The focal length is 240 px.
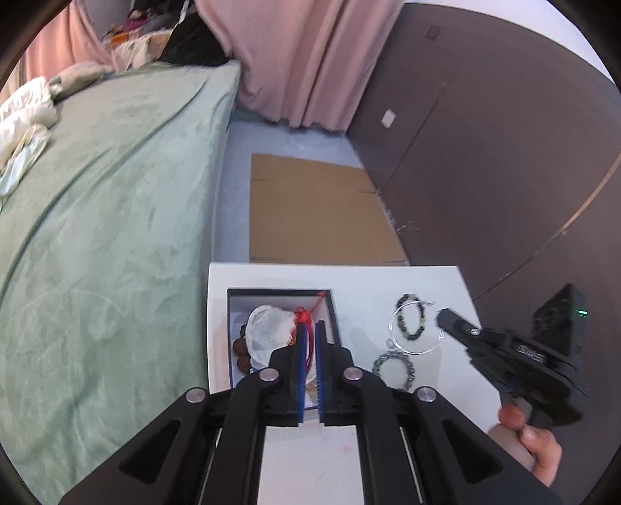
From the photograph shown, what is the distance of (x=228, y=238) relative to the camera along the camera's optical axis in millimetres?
853

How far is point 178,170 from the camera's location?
36.7 centimetres

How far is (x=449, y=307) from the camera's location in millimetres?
361

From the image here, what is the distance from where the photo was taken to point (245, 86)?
3.659 ft

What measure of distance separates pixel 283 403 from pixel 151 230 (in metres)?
0.32

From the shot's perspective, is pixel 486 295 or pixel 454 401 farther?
pixel 486 295

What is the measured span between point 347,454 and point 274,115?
1.67m

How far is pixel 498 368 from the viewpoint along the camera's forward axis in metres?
0.17

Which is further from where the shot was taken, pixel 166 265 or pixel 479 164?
pixel 479 164

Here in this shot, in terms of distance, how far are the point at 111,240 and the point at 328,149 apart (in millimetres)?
1427

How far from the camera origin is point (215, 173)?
45.8cm

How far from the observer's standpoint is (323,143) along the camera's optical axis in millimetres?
1443

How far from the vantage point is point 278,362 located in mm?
89

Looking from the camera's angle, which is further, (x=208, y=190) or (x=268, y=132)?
(x=268, y=132)

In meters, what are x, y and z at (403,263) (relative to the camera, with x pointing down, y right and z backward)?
(-0.011, 0.424, -1.027)

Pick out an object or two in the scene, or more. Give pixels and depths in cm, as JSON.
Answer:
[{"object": "green bed", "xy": [108, 217], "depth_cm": 27.0}, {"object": "black box", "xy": [240, 309], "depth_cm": 23.1}, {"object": "white worktop", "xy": [372, 283], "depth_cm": 34.3}]

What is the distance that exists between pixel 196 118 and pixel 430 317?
688 mm

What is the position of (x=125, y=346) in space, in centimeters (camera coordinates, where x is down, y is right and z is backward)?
(9.0, -20.6, -19.7)
